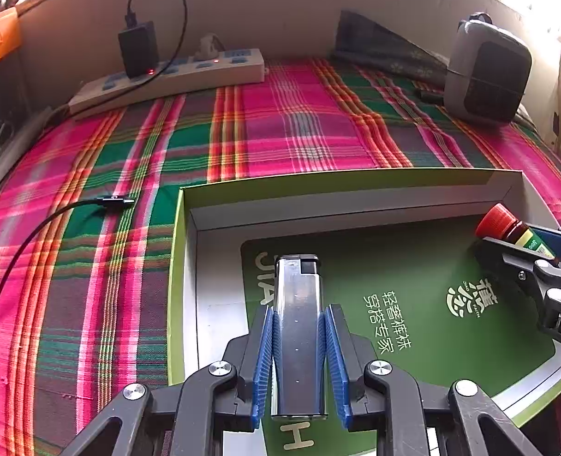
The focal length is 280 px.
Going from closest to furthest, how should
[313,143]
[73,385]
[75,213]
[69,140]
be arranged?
1. [73,385]
2. [75,213]
3. [313,143]
4. [69,140]

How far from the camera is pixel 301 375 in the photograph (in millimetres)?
105

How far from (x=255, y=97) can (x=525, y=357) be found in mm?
328

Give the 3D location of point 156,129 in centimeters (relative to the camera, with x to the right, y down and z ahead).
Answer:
(-12.1, -9.6, 24.7)

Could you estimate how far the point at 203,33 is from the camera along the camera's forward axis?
338 millimetres

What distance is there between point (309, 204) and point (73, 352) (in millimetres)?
161

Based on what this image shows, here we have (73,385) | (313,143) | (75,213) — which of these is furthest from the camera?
(313,143)

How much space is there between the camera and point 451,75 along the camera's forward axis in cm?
25.5

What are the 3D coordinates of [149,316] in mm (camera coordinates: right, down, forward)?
(-69, 45, 133)

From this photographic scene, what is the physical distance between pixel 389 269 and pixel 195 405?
0.124 m

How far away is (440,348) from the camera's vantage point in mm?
119

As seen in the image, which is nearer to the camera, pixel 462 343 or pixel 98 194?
pixel 462 343

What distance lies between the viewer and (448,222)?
172 mm

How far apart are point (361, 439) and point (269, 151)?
200 mm

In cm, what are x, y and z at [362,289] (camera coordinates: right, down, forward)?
(4.3, 3.2, 14.2)

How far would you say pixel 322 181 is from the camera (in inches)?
5.90

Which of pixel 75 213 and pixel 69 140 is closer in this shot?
pixel 75 213

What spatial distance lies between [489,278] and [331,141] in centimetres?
16.2

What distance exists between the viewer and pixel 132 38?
248 mm

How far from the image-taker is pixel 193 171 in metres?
0.201

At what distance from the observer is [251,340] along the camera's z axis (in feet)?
0.298

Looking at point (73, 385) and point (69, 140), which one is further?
point (69, 140)

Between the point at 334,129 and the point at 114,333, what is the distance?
0.229 metres
